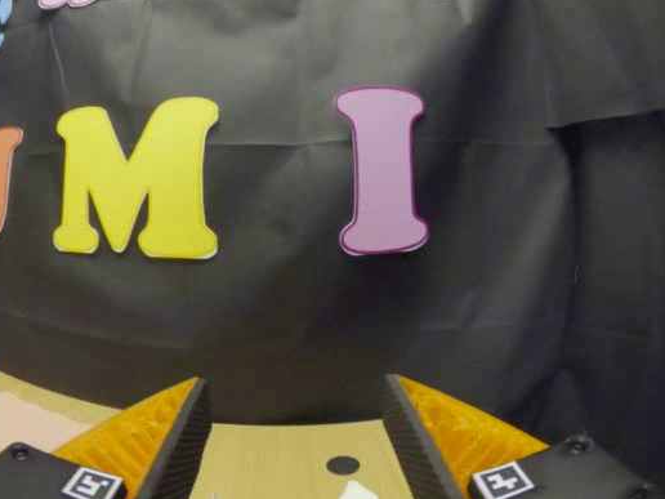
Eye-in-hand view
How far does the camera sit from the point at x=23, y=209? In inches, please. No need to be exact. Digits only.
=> 29
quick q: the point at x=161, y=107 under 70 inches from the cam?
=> yes
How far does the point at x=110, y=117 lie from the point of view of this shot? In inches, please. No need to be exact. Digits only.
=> 28
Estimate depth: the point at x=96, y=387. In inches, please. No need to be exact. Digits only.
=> 30
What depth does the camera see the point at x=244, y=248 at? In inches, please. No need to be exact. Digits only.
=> 29
